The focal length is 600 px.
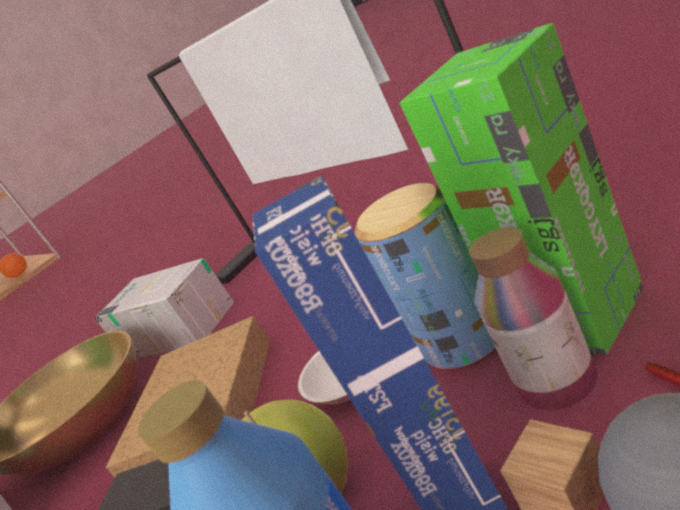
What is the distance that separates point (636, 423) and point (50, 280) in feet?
4.359

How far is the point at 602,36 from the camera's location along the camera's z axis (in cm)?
90.0

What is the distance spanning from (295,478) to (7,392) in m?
0.773

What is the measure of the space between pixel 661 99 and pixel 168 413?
1.995ft

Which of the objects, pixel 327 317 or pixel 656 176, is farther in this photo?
pixel 656 176

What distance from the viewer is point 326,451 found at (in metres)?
0.352

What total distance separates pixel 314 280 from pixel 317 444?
0.488 ft

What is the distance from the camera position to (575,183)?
349mm

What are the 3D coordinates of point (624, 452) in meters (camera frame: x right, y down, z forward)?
(0.115, 0.080, 0.243)

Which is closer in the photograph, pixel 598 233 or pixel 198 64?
pixel 598 233

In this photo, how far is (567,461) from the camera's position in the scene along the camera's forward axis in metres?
0.284

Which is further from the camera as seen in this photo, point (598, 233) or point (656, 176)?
point (656, 176)

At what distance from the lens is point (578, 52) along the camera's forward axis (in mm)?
890

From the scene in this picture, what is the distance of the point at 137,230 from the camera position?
1.329 meters

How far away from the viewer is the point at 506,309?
33.0 cm

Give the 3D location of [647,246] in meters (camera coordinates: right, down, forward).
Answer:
(0.225, -0.006, 0.442)

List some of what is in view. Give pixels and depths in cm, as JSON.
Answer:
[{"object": "box", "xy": [370, 348], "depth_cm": 25.6}, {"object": "bottle", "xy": [531, 322], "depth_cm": 32.9}, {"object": "bowl", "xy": [64, 399], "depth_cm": 68.4}]

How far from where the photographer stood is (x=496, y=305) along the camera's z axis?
33.3 cm
